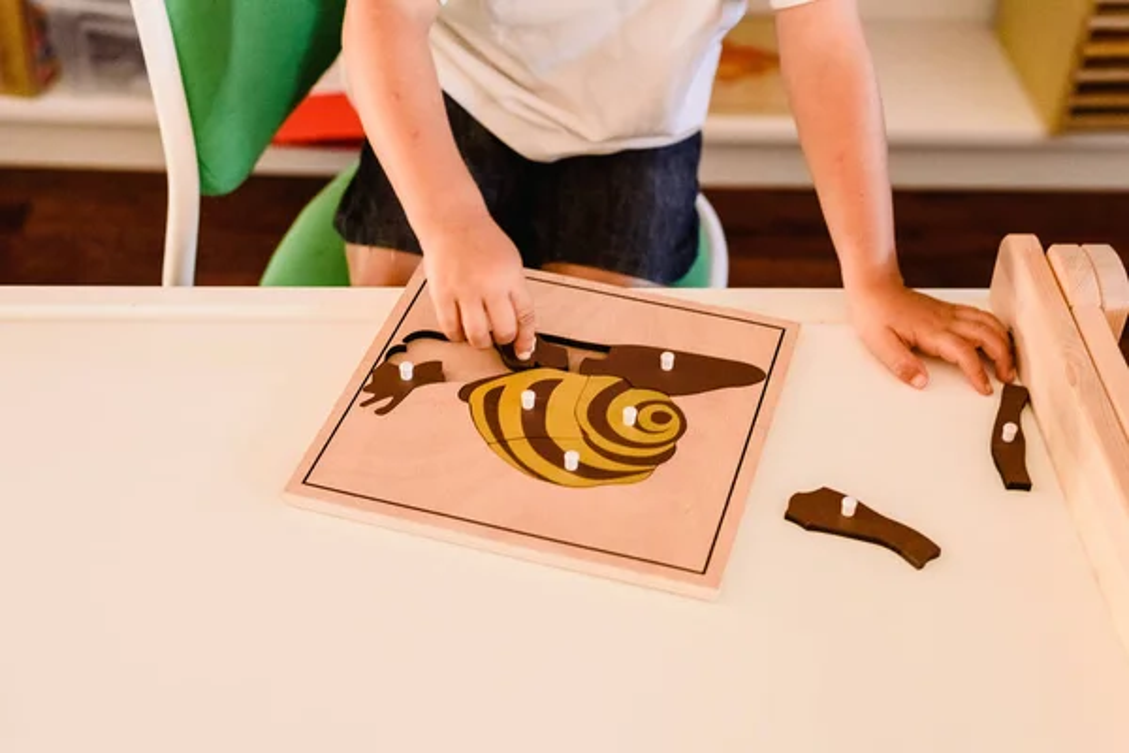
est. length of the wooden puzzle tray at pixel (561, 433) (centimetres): 24.0
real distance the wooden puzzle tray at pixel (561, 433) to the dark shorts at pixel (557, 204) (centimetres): 36.3
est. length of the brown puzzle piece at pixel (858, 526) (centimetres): 8.0
